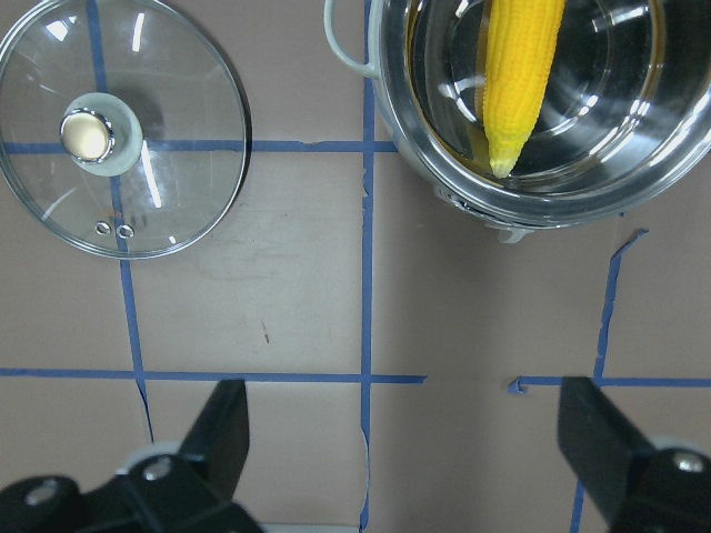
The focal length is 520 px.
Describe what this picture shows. A robot gripper's camera looks down on a taped surface holding a metal pot with a yellow ear of corn inside and a round clear lid with a knob.
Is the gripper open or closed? The gripper is open, with its two black fingers spread wide apart.
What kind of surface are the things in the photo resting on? They are on a flat, brownish-grey surface marked with lines of blue tape.
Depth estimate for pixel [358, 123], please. The depth is 46.8 cm.
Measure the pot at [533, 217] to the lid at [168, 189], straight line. I'd say 33.1 cm.
